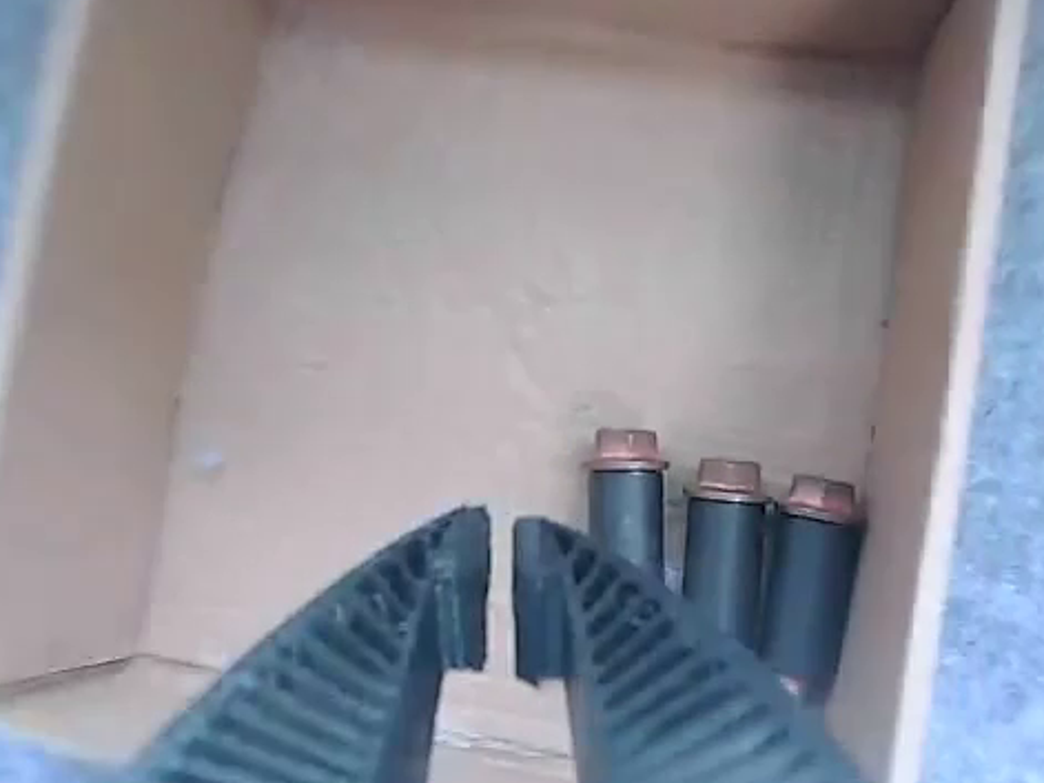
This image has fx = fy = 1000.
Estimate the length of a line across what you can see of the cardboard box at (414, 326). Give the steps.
Real size ~ 19.7 cm
Endpoints: (6, 267), (969, 407)
Size in the image = sqrt((969 - 6)**2 + (407 - 267)**2) = 973 px
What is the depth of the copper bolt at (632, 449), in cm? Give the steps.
Real size ~ 1.5 cm
Endpoints: (595, 449), (657, 449)
Size in the image = 657 - 595 = 62 px
Distance from the camera = focal length * real size / size in the image = 1000 * 1.5 / 62 = 24.2 cm
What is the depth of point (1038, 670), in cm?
23.4
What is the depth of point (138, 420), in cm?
25.8
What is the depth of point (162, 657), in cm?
26.5
